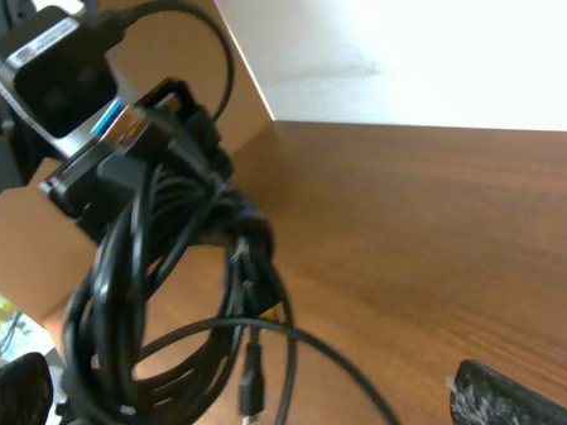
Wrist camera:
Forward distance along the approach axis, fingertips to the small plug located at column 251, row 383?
93mm.
